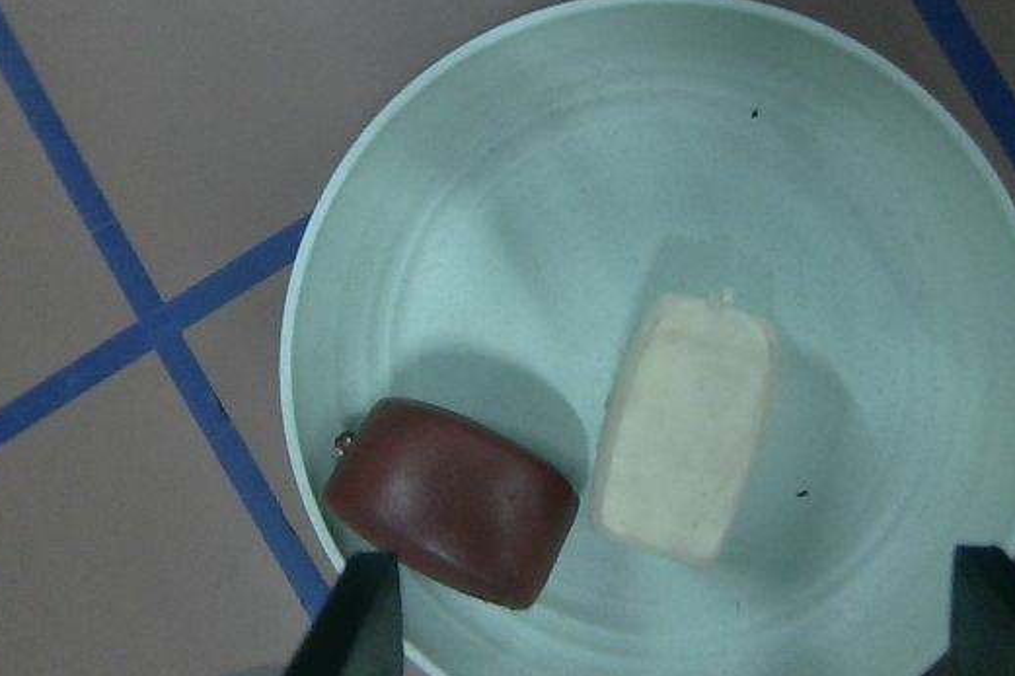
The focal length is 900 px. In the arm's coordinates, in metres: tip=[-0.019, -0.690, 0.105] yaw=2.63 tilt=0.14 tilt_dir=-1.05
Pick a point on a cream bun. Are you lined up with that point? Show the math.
Cream bun: pixel (684, 429)
Where the gripper would land: (678, 482)
Gap right in the picture ≈ 0.002 m
Gap up in the picture ≈ 0.014 m
Picture right, in the arm's axes = (cos(yaw), sin(yaw)) = (cos(2.63), sin(2.63)) = (-0.872, 0.490)
Picture up, in the arm's axes = (-sin(yaw), cos(yaw)) = (-0.490, -0.872)
Move = gap right × picture right + gap up × picture up = 0.002 × (-0.872, 0.490) + 0.014 × (-0.490, -0.872) = (-0.009, -0.011) m
Target = tip + move = (-0.019, -0.690) + (-0.009, -0.011) = (-0.028, -0.701) m
Distance to move = √((-0.009)² + (-0.011)²) = 0.014 m
Lined up (within 0.02 m)? 0.014 < 0.02, so yes
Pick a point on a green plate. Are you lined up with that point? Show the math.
Green plate: pixel (904, 205)
Where the gripper would land: (678, 482)
Gap right in the picture ≈ 0.059 m
Gap up in the picture ≈ 0.065 m
Picture right, in the arm's axes = (cos(yaw), sin(yaw)) = (cos(2.63), sin(2.63)) = (-0.872, 0.490)
Picture up, in the arm's axes = (-sin(yaw), cos(yaw)) = (-0.490, -0.872)
Move = gap right × picture right + gap up × picture up = 0.059 × (-0.872, 0.490) + 0.065 × (-0.490, -0.872) = (-0.083, -0.028) m
Target = tip + move = (-0.019, -0.690) + (-0.083, -0.028) = (-0.102, -0.718) m
Distance to move = √((-0.083)² + (-0.028)²) = 0.088 m
Lined up (within 0.02 m)? 0.088 ≥ 0.02, so no
